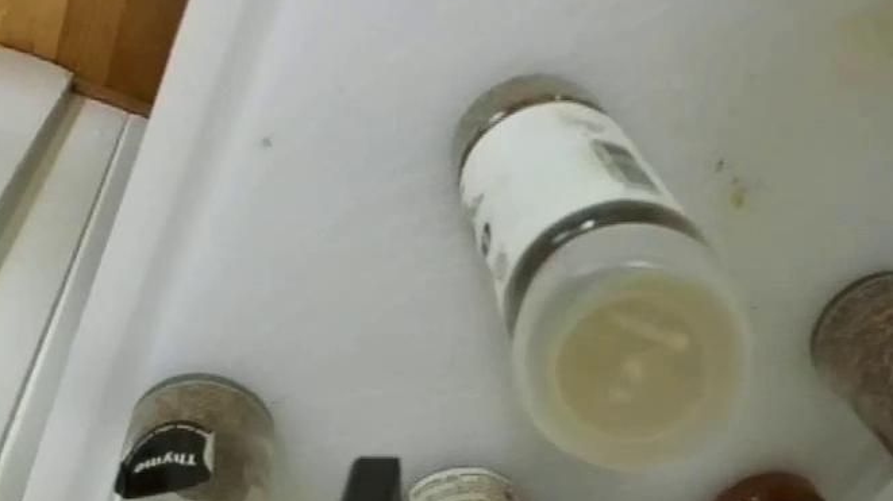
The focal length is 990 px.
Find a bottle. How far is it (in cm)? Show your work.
Position in the image: (622, 311)
Edges: (496, 298), (704, 238)
Apparent span = √((704 − 496)² + (298 − 238)²) = 216 px
True span ≈ 4.2 cm
Depth = focal length × true span ÷ apparent span = 990 × 4.2 ÷ 216 = 19.2 cm
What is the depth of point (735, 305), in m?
0.179
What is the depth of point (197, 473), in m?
0.254
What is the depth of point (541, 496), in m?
0.343
